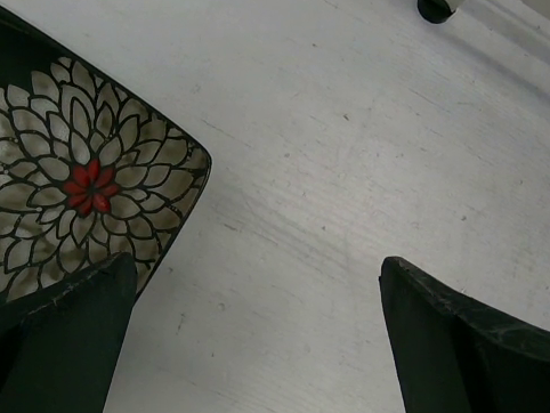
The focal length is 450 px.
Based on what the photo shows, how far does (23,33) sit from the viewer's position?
0.736 feet

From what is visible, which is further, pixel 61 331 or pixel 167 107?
pixel 167 107

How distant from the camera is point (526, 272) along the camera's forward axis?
0.276m

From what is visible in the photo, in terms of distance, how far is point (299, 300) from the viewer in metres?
0.255

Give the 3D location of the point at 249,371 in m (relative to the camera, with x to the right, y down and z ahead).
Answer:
(-0.014, 0.092, 0.247)

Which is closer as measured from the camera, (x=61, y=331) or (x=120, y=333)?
(x=61, y=331)

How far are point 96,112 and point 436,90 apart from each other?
200 millimetres

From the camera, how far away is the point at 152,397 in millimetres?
239

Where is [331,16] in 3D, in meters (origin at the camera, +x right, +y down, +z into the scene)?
(0.034, -0.116, 0.274)

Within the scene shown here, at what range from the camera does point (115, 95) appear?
226mm

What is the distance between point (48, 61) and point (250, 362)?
19.2cm

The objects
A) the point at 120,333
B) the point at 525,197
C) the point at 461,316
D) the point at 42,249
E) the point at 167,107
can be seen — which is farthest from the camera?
the point at 525,197

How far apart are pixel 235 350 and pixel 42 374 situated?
0.542 ft

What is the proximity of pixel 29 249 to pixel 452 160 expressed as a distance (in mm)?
246

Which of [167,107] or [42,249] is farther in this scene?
[167,107]

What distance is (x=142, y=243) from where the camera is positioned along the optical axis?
227mm

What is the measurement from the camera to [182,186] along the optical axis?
0.227 metres

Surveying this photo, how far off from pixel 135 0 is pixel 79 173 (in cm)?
10.7

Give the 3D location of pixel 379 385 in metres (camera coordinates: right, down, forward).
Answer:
(0.060, 0.103, 0.257)

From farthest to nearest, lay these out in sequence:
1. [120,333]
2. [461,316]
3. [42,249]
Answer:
[42,249]
[120,333]
[461,316]

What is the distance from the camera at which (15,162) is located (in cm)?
23.2

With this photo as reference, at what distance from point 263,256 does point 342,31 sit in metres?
0.145

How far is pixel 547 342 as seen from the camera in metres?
0.075
